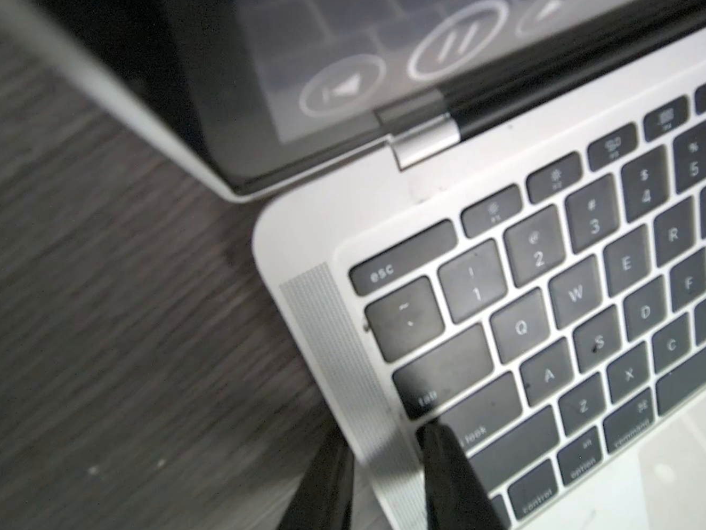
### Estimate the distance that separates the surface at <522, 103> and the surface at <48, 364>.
roughly 10.8cm

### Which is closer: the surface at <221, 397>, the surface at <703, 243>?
the surface at <221, 397>

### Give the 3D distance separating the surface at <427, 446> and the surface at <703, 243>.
roughly 10.4cm

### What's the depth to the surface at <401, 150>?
roughly 7.3cm

